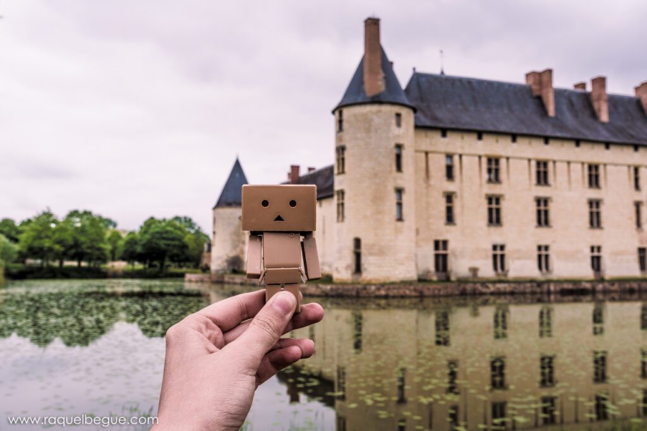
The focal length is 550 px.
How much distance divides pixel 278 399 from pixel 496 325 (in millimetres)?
8603

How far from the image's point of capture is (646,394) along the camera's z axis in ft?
23.8

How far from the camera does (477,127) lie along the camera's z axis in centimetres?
3294

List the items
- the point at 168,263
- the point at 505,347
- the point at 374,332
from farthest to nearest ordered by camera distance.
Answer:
the point at 168,263, the point at 374,332, the point at 505,347

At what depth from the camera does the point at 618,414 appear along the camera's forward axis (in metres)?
6.36

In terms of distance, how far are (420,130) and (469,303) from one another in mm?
13609

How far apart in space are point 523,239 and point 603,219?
6.28 meters

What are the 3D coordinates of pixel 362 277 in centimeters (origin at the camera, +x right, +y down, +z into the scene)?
(204, 329, 2880)

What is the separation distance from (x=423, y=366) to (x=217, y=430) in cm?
791

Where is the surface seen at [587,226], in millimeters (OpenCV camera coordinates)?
(16999, 691, 35250)

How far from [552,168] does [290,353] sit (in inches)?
1419

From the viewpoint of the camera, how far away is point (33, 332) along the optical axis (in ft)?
43.4

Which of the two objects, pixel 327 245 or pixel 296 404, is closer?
pixel 296 404

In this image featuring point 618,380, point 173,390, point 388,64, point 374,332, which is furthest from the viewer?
point 388,64

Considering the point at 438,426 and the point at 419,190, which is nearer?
the point at 438,426

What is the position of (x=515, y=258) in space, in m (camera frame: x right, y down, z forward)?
(11.66, 2.61, 33.34)

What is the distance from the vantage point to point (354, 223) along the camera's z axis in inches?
1156

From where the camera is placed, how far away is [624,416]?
629 centimetres

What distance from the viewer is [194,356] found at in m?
1.65

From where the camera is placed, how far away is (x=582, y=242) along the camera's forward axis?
1378 inches

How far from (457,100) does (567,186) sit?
8881 millimetres

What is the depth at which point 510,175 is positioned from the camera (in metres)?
33.8

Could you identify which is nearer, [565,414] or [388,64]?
[565,414]
